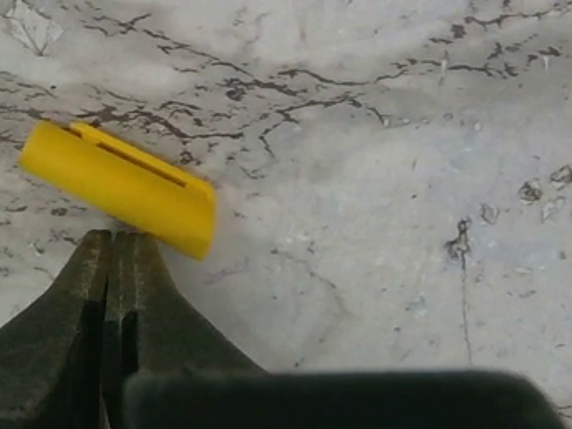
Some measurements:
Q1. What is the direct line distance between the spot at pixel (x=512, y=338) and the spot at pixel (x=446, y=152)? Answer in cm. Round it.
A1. 5

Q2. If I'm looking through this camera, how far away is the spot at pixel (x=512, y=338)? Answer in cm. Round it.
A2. 17

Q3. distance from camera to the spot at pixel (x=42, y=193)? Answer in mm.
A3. 146

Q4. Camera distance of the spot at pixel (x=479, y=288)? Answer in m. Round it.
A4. 0.16

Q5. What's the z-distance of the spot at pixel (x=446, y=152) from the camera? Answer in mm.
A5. 154

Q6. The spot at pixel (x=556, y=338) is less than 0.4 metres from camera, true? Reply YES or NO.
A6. YES

